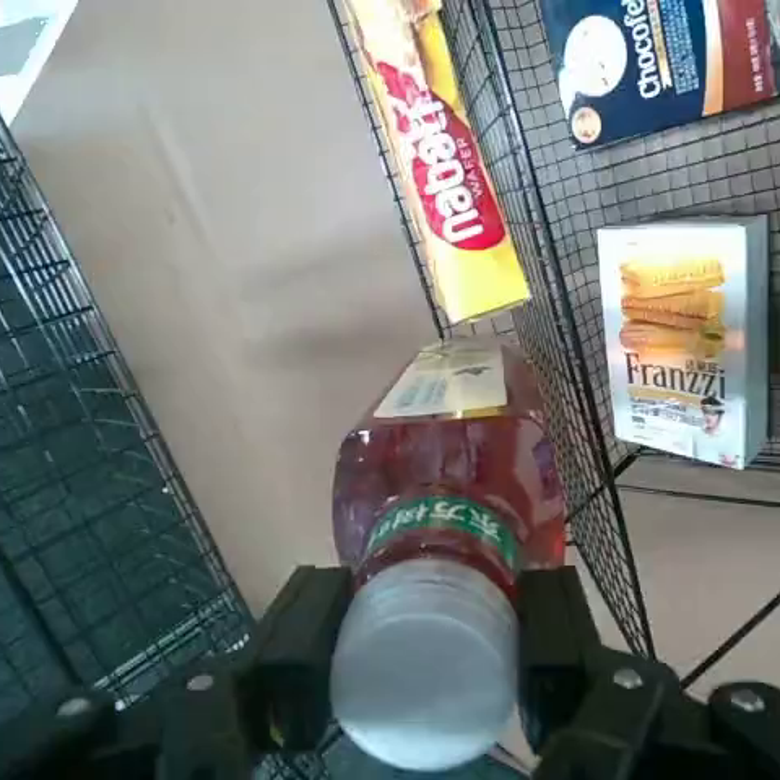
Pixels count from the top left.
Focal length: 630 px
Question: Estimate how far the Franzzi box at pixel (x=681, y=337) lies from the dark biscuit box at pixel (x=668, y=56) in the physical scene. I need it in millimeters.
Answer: approx 161mm

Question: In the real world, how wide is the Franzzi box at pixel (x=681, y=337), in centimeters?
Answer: 10.4cm or so.

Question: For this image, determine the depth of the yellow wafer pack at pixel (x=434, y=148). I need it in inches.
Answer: 9.7in.

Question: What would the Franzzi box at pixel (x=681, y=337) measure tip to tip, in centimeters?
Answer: Looks like 16.0cm.

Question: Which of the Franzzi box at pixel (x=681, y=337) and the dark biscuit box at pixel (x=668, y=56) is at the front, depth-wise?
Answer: The dark biscuit box is in front.

